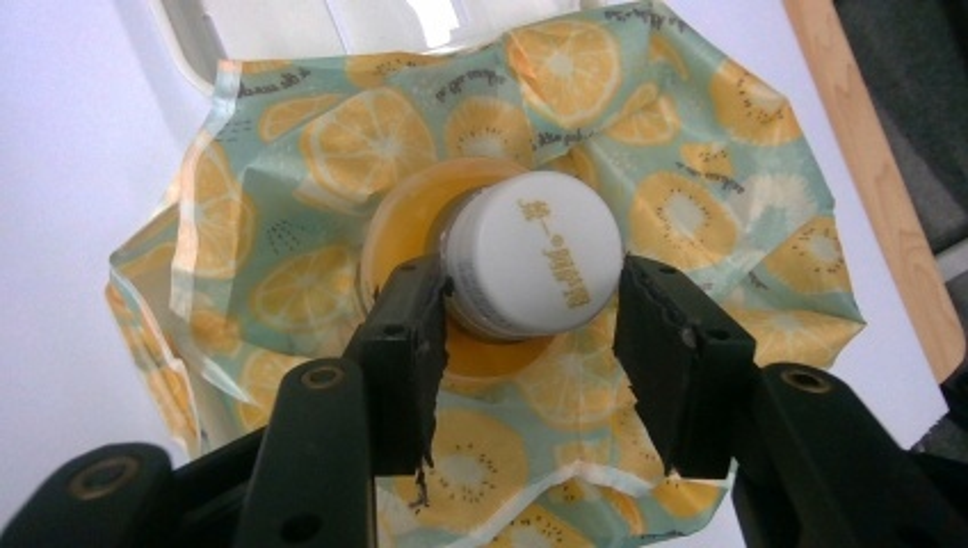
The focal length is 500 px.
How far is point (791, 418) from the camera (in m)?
0.06
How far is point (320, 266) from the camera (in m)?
0.22
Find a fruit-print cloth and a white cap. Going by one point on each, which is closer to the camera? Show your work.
Fruit-print cloth: at (603, 97), depth ≈ 21.0 cm
White cap: at (533, 240), depth ≈ 9.4 cm
Depths: 9.4 < 21.0
Closer: white cap
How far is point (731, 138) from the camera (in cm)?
22.1
